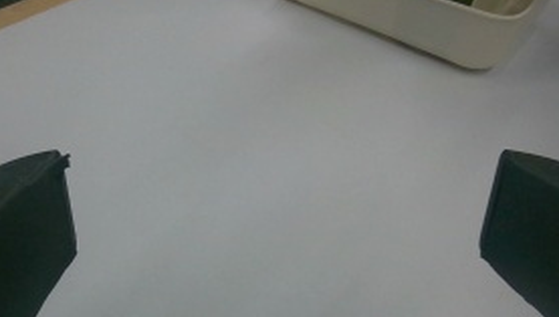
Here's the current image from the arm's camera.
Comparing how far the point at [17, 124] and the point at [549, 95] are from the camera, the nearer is the point at [17, 124].
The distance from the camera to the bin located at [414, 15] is three hundred fifty-five millimetres.
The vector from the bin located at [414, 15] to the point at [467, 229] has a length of one hundred eighty-three millimetres.
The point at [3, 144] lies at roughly two hundred seventy-one millimetres from the camera.
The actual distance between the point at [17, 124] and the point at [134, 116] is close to seventy-nine millimetres.
